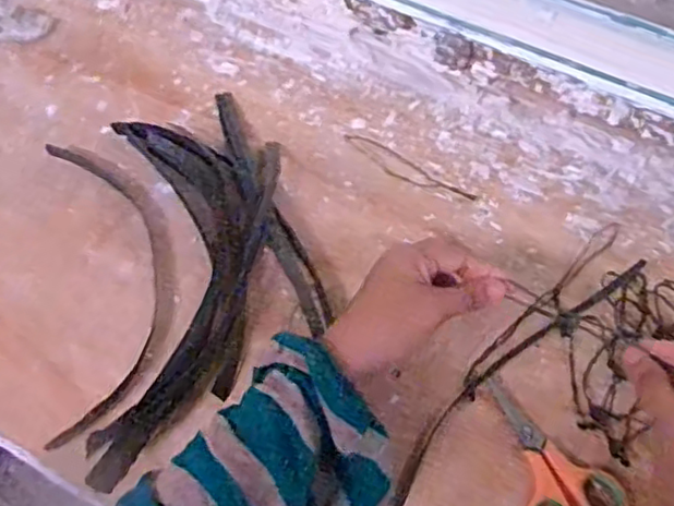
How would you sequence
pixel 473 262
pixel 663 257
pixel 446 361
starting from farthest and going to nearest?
1. pixel 663 257
2. pixel 446 361
3. pixel 473 262

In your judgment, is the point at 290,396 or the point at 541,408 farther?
the point at 541,408

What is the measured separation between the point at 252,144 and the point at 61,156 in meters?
0.157

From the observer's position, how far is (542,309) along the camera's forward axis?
0.522 meters

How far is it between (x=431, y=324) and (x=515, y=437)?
107 millimetres

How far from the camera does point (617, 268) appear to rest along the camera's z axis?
557mm

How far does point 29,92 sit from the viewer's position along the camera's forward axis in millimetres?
636

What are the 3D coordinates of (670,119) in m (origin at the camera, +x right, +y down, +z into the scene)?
(0.283, -0.113, 0.607)

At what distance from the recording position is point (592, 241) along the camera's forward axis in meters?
0.571

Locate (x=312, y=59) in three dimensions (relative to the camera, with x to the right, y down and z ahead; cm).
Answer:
(-2.3, -18.3, 67.7)

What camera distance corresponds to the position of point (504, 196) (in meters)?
0.593

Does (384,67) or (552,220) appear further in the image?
(384,67)

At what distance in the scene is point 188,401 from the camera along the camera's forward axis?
0.481 m

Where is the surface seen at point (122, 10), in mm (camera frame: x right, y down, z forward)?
(-214, -243, 714)

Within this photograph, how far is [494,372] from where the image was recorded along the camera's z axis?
503mm

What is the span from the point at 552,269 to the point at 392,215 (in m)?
0.133

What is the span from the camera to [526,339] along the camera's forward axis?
51.3 cm

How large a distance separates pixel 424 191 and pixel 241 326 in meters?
0.195

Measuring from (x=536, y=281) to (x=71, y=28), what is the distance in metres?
0.494

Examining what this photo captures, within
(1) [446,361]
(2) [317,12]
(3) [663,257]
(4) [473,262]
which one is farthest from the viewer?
(2) [317,12]

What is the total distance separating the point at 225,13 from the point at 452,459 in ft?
1.596

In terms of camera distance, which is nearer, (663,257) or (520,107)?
(663,257)

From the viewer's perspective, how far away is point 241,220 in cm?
54.9
